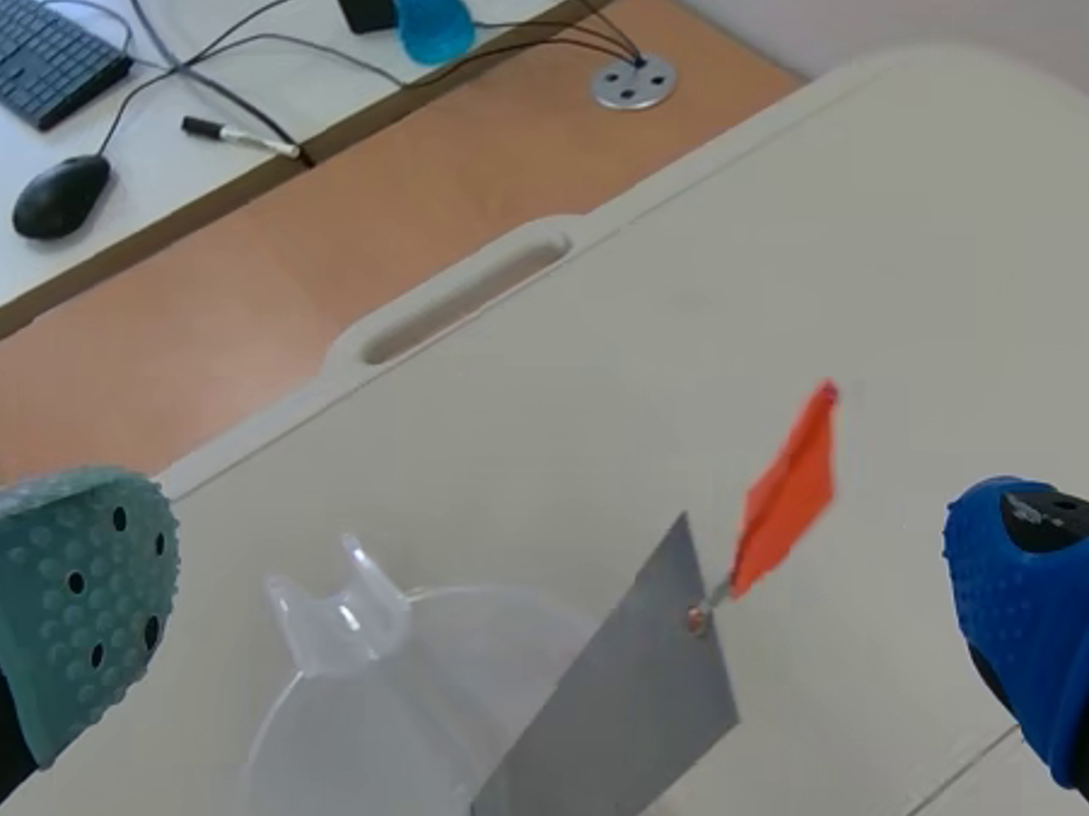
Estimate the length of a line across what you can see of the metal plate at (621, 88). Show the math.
True size: about 7.4 cm
Edge pixels: (592, 94), (674, 74)
Apparent size = sqrt((674 - 592)^2 + (94 - 74)^2) = 84 px
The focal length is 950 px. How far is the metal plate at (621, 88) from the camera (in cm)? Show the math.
Depth = focal length * true size / apparent size = 950 * 7.4 / 84 = 83.7 cm
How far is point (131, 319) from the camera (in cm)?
75.5
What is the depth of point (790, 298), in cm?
38.0
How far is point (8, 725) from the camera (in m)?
0.086
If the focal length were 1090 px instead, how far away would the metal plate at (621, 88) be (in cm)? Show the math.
Depth = focal length * true size / apparent size = 1090 * 7.4 / 84 = 96.0 cm
